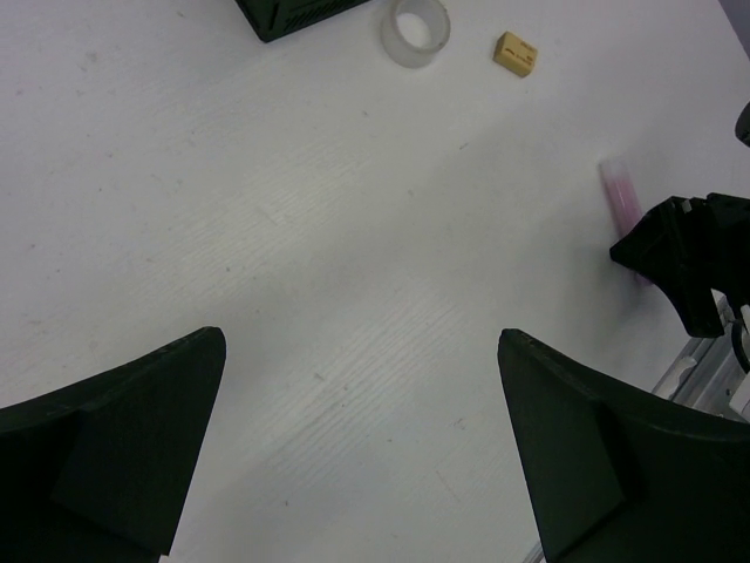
> How far does the highlighter sit to either side of the jaws?
1) left: 22.0 centimetres 2) right: 22.0 centimetres
2
> I need to center on the small tan block. Shift left or right?
1) right 2) left
1
> In this picture, how far from the camera is the highlighter?
1) 19.4 centimetres 2) 40.4 centimetres
2
> How far forward must the end effector still travel before its fingertips come level with the small tan block?
1) 16.7 centimetres 2) 29.3 centimetres
2
